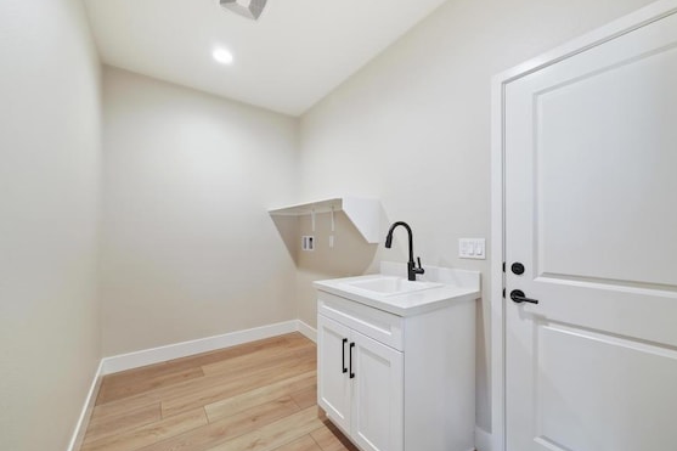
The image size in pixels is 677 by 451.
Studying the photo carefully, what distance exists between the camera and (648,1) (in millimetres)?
1009

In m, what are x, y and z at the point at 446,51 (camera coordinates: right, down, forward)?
(0.68, -1.08, 1.72)

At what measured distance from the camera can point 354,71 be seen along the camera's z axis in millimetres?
2509

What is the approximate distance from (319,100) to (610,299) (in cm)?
288

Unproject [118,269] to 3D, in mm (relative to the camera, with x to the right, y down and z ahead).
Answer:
(-1900, 382, 2498)

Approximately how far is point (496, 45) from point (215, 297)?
10.0 feet

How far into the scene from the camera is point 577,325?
3.80 ft

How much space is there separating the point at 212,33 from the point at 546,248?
8.29 feet

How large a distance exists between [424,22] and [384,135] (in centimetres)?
76

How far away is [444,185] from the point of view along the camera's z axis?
1703 mm

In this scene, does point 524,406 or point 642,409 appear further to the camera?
point 524,406

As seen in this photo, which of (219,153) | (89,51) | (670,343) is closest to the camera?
(670,343)

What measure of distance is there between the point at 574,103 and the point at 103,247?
334cm

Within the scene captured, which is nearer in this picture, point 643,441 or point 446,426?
point 643,441

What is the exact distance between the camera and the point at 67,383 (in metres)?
1.40

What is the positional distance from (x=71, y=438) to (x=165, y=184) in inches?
76.4

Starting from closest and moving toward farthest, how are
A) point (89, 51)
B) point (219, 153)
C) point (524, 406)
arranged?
1. point (524, 406)
2. point (89, 51)
3. point (219, 153)

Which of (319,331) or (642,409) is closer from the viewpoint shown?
(642,409)

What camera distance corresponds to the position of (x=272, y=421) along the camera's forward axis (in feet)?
5.82

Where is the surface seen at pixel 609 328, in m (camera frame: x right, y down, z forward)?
(1.09, 0.42, 1.08)

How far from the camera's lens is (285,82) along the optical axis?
268cm

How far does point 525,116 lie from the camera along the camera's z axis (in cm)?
133

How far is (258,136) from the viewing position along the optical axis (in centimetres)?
318
